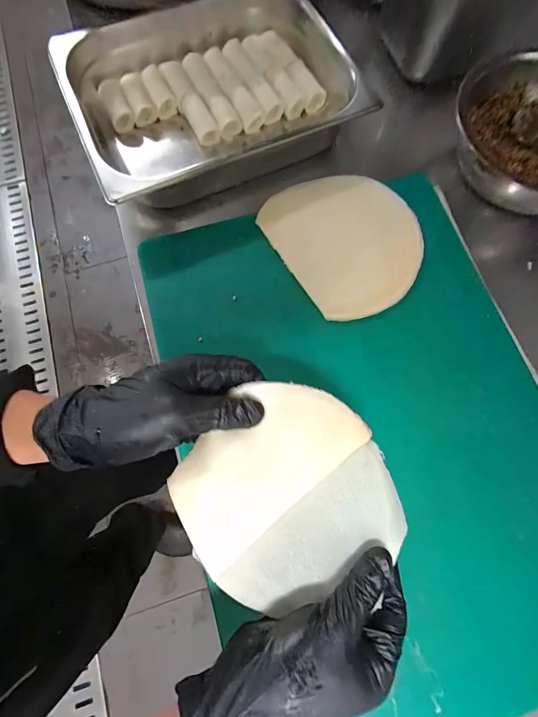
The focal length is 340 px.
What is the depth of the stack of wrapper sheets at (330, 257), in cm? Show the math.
Opposite edges: (305, 182), (394, 305)
True size: about 16.7 cm
Apparent size = sqrt((394 - 305)^2 + (305 - 182)^2) = 152 px
Depth = focal length * true size / apparent size = 340 * 16.7 / 152 = 37.4 cm
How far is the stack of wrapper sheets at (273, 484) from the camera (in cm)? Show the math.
Opposite edges: (232, 389), (332, 591)
True size: about 16.0 cm
Apparent size = sqrt((332 - 232)^2 + (591 - 389)^2) = 225 px
Depth = focal length * true size / apparent size = 340 * 16.0 / 225 = 24.2 cm
